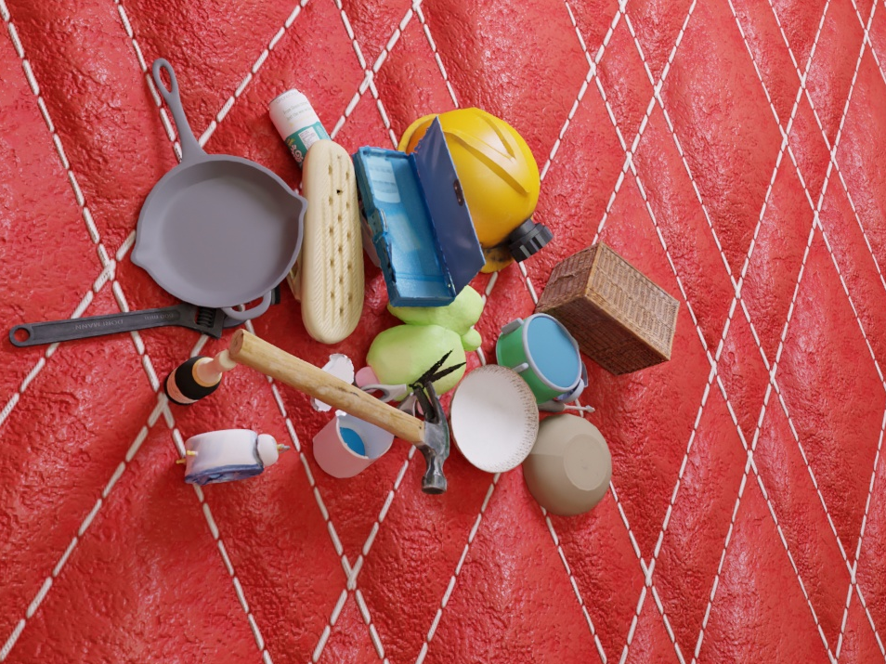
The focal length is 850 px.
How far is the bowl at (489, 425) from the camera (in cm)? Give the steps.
Edges: (492, 363), (492, 473)
Actual size ~ 15.0 cm
Size in pixels = 473 - 363 = 110 px
Distance = focal length * actual size / size in pixels = 850 * 15.0 / 110 = 115.9 cm
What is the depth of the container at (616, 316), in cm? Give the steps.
Edges: (554, 266), (670, 358)
Actual size ~ 22.6 cm
Size in pixels = sqrt((670 - 554)**2 + (358 - 266)**2) = 148 px
Distance = focal length * actual size / size in pixels = 850 * 22.6 / 148 = 129.8 cm
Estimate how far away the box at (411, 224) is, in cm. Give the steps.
Edges: (396, 150), (444, 306)
Actual size ~ 20.5 cm
Size in pixels = sqrt((444 - 396)**2 + (306 - 150)**2) = 163 px
Distance = focal length * actual size / size in pixels = 850 * 20.5 / 163 = 106.9 cm
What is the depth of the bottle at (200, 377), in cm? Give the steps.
Edges: (168, 397), (229, 357)
Actual size ~ 8.0 cm
Size in pixels = sqrt((229 - 168)**2 + (397 - 357)**2) = 73 px
Distance = focal length * actual size / size in pixels = 850 * 8.0 / 73 = 93.2 cm
